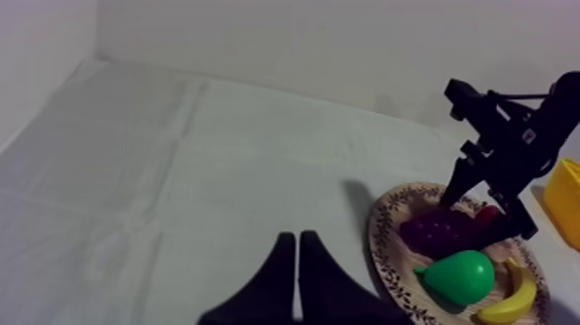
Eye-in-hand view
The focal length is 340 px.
more distant of the plain pale wall located at <344, 44> / pixel <47, 156>: The plain pale wall located at <344, 44>
pixel <283, 45> depth: 63.1 centimetres
estimated 3D distance, the plain pale wall located at <344, 44> to pixel <557, 60>: 62.0 centimetres
pixel <242, 275> depth: 31.0 centimetres
range to pixel <343, 235>: 39.0 centimetres
depth at pixel <381, 132>: 63.5 centimetres
distance from camera to pixel <557, 60>: 66.0 centimetres
pixel <55, 25> depth value: 41.6 centimetres
